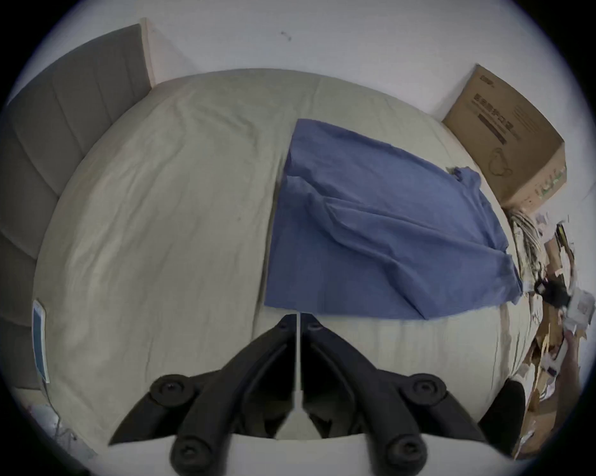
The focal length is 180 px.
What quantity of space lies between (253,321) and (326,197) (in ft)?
0.54

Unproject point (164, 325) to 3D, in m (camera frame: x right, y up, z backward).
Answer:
(-0.130, -0.085, -0.131)

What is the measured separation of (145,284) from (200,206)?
0.11 meters

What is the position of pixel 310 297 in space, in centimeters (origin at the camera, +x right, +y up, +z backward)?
(1.2, -5.8, -16.9)

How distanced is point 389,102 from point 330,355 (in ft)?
2.71

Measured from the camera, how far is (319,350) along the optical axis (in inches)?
2.72

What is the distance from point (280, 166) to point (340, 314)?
20.0cm

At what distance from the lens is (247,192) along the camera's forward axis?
8.36 inches

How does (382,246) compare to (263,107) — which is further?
(263,107)

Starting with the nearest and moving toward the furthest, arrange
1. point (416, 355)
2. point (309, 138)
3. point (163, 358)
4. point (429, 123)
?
point (163, 358), point (416, 355), point (309, 138), point (429, 123)

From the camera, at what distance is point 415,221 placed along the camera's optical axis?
241 millimetres

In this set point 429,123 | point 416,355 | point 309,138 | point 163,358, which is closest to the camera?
point 163,358

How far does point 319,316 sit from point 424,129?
70.7cm

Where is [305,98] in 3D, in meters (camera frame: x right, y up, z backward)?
(0.019, 0.353, -0.370)

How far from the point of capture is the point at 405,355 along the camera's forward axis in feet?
0.51

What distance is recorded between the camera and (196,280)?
0.16 metres

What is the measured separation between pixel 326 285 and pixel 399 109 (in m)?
0.73

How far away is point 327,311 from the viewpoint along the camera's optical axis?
16.6 cm

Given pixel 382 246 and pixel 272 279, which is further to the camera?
pixel 382 246

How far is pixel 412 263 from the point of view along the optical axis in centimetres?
20.7

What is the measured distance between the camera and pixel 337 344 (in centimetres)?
7.0

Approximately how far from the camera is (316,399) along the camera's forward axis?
0.07 m

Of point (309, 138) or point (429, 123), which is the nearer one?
point (309, 138)
